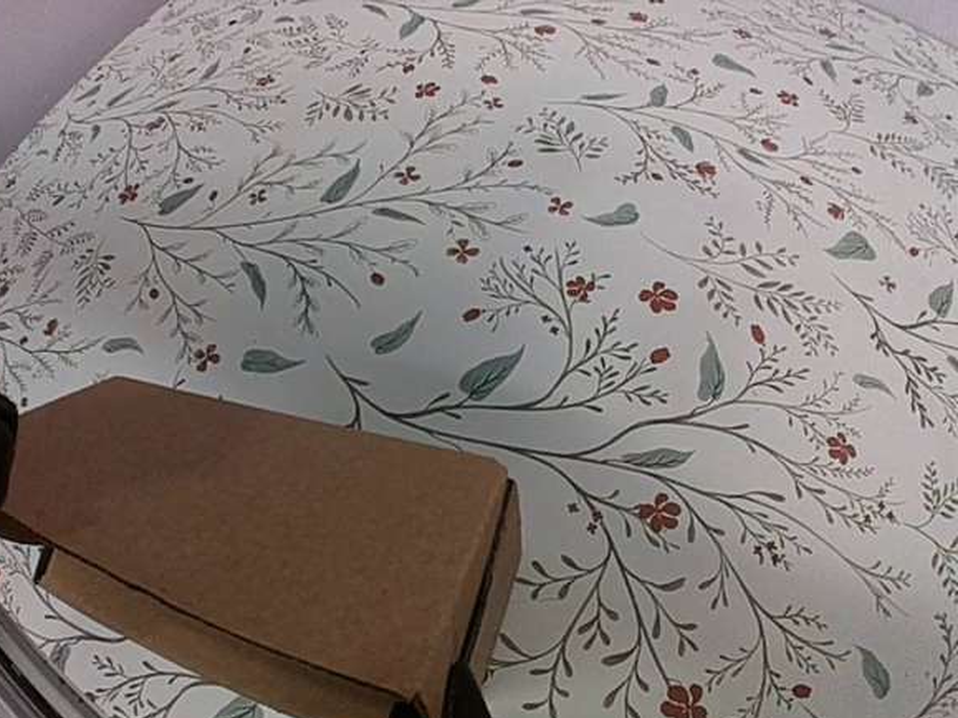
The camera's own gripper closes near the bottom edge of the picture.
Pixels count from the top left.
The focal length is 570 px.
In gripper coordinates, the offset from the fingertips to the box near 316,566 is 18 mm to the left, 30 mm up and 1 mm back.
